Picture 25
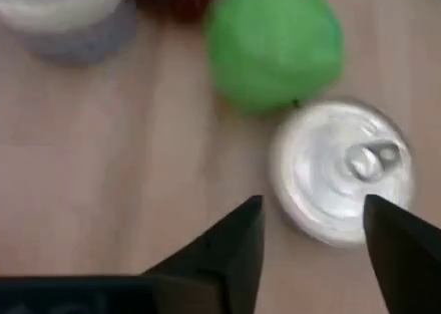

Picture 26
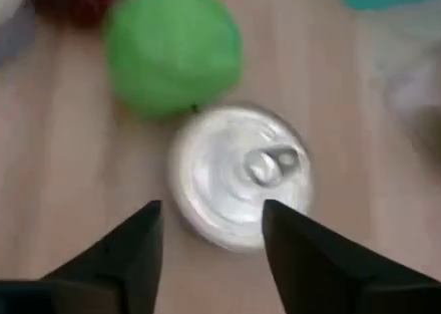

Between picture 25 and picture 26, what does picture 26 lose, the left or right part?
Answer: left
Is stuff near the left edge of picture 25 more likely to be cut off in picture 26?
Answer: yes
